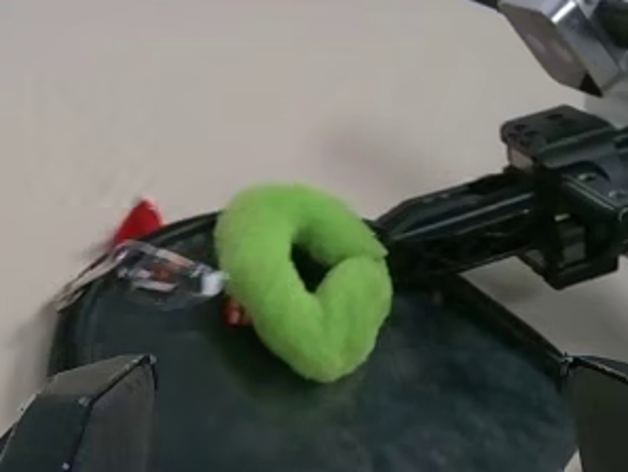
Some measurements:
[request] Tell me which of pixel 481,331 and pixel 111,100 sits nearer to the lens. Answer in a sentence.
[reply] Pixel 481,331 is closer to the camera.
[request] Next, the distance between pixel 17,327 and pixel 586,128. Answer in inches. Answer in a sentence.
[reply] It comes to 8.6 inches.
[request] distance pixel 41,276 and pixel 481,331
Answer in inches. Answer in a sentence.
[reply] I'd say 6.7 inches.
[request] What distance is there between pixel 111,100 and pixel 248,333? Answer in inches. Tell me briefly.
[reply] Straight line: 7.6 inches.
[request] How far away from the viewer does pixel 178,242 sit? Answer in inches. Answer in a sentence.
[reply] It's 12.4 inches away.
[request] Less than 30 inches between the lens and pixel 248,333? Yes or no?
[reply] Yes.
[request] Pixel 17,327 — depth? Answer in inches. Tell me briefly.
[reply] About 11.1 inches from the camera.
